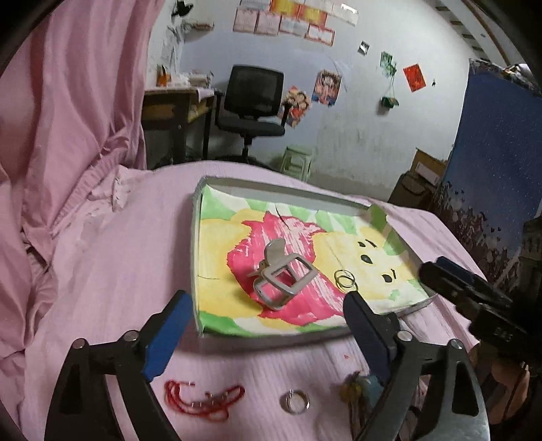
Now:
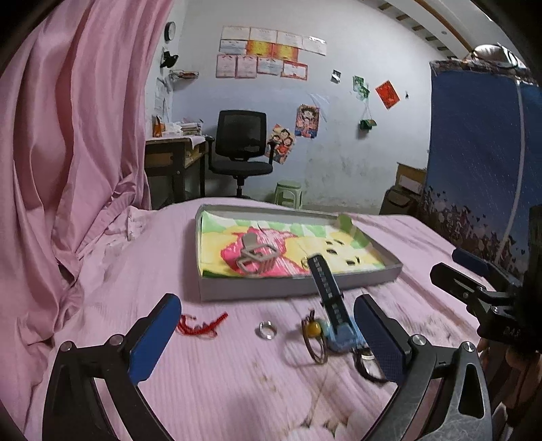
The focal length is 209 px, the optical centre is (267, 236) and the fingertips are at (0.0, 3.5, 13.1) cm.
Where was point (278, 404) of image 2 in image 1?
out of view
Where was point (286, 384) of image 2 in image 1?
out of view
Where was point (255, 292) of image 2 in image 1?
[279, 341]
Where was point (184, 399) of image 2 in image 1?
out of view
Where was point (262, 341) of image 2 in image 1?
[289, 418]
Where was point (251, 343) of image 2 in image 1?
[276, 422]
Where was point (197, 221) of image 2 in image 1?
[196, 202]
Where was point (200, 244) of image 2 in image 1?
[198, 241]
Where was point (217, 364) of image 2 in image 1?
out of view
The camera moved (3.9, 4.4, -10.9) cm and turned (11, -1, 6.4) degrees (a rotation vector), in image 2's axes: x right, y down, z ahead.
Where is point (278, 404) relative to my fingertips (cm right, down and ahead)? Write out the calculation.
Match in image 1: out of view, so can't triangulate
Estimated depth ≈ 12.1 cm
Right of the camera ≈ 0.9 cm
Down from the camera ≈ 12.8 cm
From the fingertips = (right, down, depth) - fingertips = (0.9, 12.8, 12.1) - (0.0, 3.5, 13.1) = (0.9, 9.3, -1.0) cm
Between the fingers? no
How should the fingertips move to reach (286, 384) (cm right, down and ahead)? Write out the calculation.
Match in image 1: out of view, so can't triangulate
Estimated depth ≈ 14.2 cm
Right of the camera ≈ 1.5 cm
Down from the camera ≈ 12.4 cm
From the fingertips = (right, down, depth) - fingertips = (1.5, 12.4, 14.2) - (0.0, 3.5, 13.1) = (1.5, 8.9, 1.1) cm
Between the fingers? no
